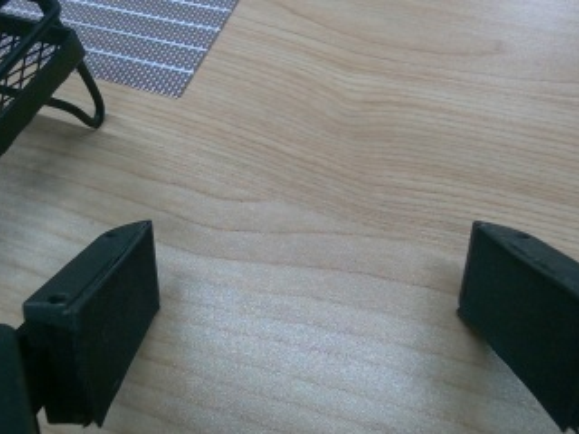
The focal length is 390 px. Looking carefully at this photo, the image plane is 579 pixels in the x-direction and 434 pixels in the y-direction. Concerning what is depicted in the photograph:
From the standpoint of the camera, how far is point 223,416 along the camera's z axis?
9.0 cm

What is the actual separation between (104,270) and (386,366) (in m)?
0.07

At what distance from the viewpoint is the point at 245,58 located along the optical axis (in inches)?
5.77

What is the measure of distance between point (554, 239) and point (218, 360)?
9.9 cm

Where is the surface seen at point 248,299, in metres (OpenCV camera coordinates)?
(-0.011, 0.022, 0.103)

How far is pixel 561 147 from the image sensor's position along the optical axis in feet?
0.43

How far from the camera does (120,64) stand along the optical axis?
144 mm

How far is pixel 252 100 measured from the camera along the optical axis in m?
0.14

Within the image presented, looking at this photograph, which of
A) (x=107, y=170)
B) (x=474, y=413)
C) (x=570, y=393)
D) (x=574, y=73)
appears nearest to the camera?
(x=570, y=393)

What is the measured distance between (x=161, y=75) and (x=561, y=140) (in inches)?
5.48

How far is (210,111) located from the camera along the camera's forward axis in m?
0.13

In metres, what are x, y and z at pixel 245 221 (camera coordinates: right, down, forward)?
(-0.013, 0.001, 0.114)

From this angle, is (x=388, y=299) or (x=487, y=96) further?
(x=487, y=96)

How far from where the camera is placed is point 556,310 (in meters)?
0.07

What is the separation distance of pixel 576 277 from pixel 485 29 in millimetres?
129

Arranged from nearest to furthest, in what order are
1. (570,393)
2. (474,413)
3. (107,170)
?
1. (570,393)
2. (474,413)
3. (107,170)

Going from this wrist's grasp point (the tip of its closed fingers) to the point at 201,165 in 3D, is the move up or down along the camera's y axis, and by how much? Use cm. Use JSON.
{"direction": "up", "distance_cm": 2.3}

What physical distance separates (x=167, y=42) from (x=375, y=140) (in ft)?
0.29

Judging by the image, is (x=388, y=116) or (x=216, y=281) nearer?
(x=216, y=281)

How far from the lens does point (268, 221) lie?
114mm

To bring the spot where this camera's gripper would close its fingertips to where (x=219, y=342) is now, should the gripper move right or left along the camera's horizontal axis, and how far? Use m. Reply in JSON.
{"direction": "left", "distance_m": 0.022}

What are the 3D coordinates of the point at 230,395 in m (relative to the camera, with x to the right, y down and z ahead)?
(-0.014, 0.042, 0.092)

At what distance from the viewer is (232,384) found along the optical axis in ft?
0.30

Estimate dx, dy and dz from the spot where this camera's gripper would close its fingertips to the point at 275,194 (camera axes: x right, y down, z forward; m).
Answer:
(-0.008, -0.013, 0.006)

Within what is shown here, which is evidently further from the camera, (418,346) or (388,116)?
(388,116)

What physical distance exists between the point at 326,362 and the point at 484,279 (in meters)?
0.04

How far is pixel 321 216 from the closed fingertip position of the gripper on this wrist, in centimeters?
0.9
